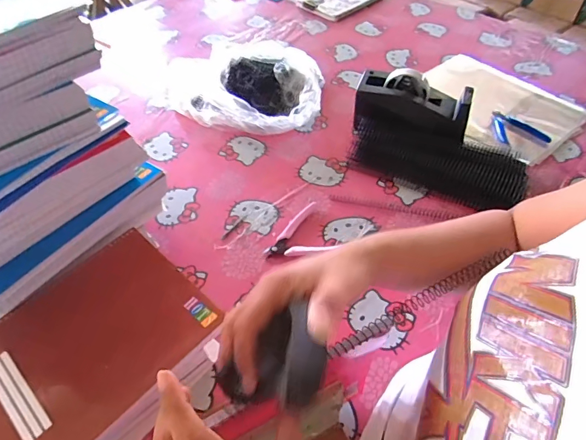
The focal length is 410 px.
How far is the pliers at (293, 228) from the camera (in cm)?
62.9
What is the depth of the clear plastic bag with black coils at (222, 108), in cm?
86.3
